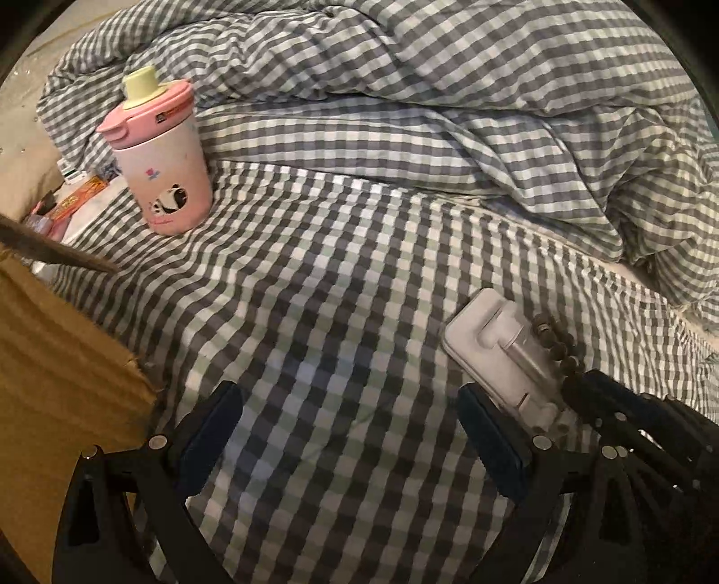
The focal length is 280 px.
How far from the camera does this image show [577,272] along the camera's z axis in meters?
0.201

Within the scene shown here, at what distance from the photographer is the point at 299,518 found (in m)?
0.106

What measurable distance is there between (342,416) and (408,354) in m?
0.052

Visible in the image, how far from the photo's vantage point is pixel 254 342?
0.158 meters

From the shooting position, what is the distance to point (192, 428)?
0.073 metres

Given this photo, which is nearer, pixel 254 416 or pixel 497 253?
pixel 254 416

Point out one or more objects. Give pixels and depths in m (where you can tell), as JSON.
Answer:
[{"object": "bracelet", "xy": [562, 351]}, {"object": "pink sippy cup", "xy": [157, 157], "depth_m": 0.155}, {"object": "brown cardboard box", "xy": [50, 360]}, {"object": "stand", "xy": [499, 351], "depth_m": 0.148}, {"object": "rumpled checked duvet", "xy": [450, 90], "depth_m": 0.163}]

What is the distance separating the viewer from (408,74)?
158mm

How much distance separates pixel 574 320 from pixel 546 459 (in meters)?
0.176

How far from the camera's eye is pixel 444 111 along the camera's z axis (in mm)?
197

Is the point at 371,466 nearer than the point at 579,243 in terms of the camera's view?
Yes

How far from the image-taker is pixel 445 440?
131mm

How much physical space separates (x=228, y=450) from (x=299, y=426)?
0.134 feet

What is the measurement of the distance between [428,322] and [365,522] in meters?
0.123

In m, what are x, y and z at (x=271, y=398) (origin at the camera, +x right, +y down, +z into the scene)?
(-0.042, 0.049, 0.140)

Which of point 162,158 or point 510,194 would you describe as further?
point 510,194

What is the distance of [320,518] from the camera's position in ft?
0.350

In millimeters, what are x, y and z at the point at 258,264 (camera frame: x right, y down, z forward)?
(-67, -31, 193)
